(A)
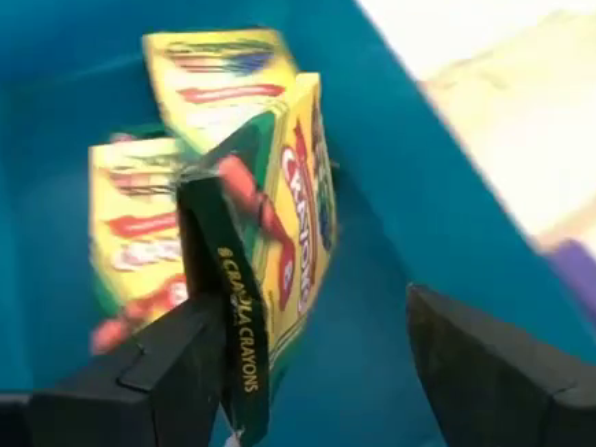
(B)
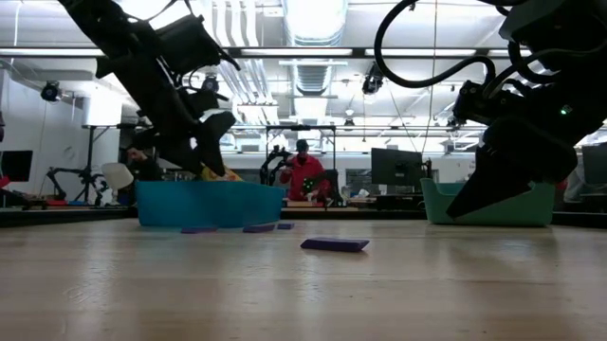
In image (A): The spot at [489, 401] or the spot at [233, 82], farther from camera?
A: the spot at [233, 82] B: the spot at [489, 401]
A
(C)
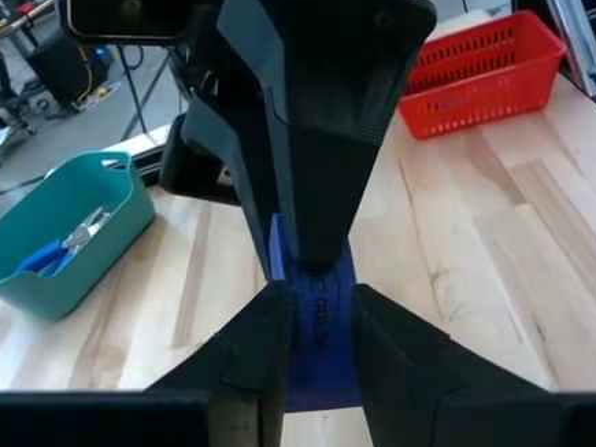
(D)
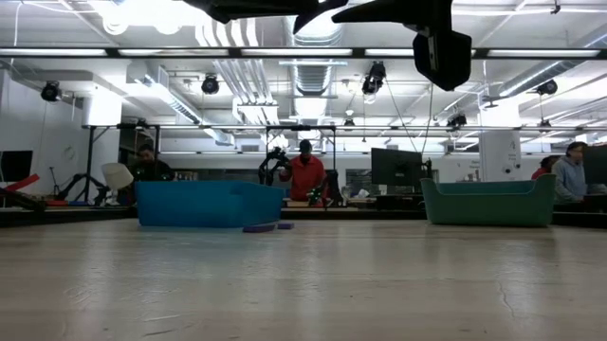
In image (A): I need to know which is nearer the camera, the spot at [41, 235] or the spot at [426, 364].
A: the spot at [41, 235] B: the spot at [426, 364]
B
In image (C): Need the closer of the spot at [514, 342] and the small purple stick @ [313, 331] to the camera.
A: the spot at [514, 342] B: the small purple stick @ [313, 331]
B
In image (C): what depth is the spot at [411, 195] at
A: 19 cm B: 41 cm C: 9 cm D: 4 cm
B
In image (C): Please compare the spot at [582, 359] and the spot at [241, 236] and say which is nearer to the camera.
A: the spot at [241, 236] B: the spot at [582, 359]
B
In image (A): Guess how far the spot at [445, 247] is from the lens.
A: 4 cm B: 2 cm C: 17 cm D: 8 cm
C
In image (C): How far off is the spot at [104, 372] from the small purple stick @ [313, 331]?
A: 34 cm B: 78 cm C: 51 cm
A
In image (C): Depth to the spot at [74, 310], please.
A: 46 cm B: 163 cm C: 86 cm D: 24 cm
A
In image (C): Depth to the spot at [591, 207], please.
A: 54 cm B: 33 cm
B
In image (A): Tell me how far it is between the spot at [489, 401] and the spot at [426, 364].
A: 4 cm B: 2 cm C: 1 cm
B
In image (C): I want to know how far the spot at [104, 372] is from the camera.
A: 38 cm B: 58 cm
A
